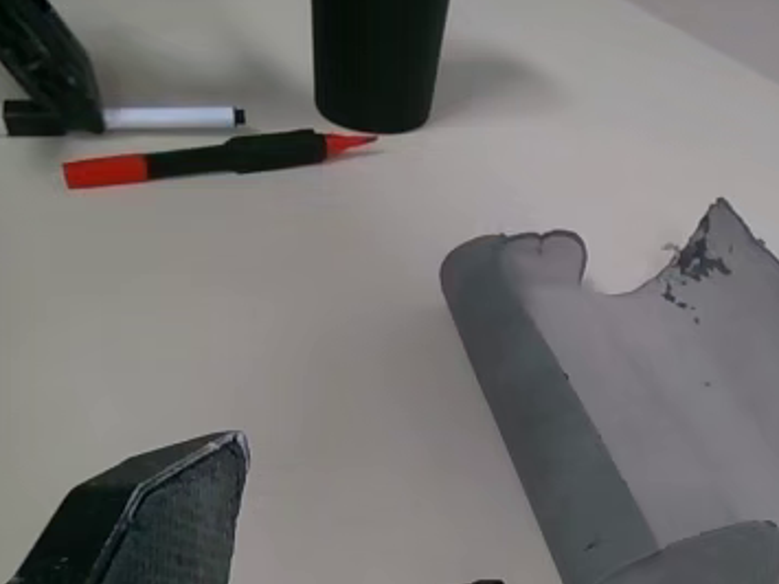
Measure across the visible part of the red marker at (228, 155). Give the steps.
Real size ≈ 13.9 cm
Endpoints: (64, 173), (372, 141)
Size in the image = √((372 − 64)² + (173 − 141)²) = 310 px
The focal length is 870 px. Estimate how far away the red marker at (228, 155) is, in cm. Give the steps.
Depth = focal length × real size / size in the image = 870 × 13.9 / 310 = 39.0 cm
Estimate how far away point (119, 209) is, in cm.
35.2
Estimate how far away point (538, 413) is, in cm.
25.3
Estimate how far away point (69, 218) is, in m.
0.343
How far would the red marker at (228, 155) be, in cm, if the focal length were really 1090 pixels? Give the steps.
Depth = focal length × real size / size in the image = 1090 × 13.9 / 310 = 48.9 cm
